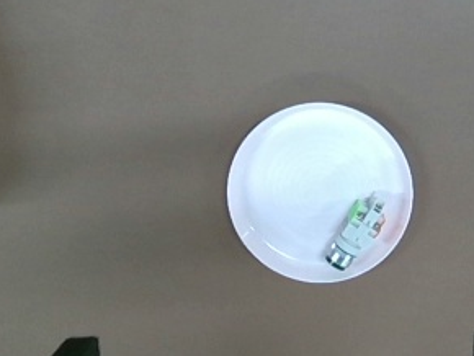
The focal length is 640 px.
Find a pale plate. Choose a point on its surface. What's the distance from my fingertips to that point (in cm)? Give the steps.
Where the fingertips would meet: at (287, 347), depth ≈ 16.4 cm
Pale plate: at (313, 159), depth ≈ 63.1 cm
Ahead = object depth − fingertip depth = 63.1 − 16.4 = 46.7 cm
Right of the fingertips ≈ -0.6 cm
Down from the fingertips ≈ -1.8 cm
Straight-line distance = √(ahead² + right² + down²) = √(46.7² + (-0.6)² + (-1.8)²) = 46.7 cm
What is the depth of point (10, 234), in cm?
65.7
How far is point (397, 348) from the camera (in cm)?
66.7
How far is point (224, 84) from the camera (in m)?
0.628
